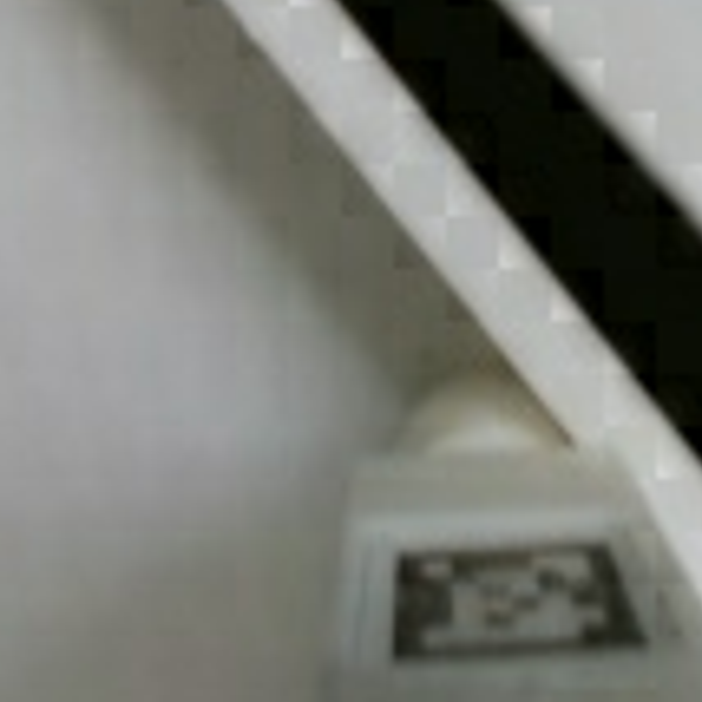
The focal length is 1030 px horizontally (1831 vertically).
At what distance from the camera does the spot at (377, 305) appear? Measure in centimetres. 14.7
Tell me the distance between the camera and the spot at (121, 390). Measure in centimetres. 15.4
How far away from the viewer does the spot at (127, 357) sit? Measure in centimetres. 15.4
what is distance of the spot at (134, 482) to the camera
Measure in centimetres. 15.5
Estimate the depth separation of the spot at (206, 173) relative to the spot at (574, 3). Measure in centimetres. 3.5
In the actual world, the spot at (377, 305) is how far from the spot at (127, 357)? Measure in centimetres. 3.6
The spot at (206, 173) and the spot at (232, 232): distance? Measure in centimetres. 0.6
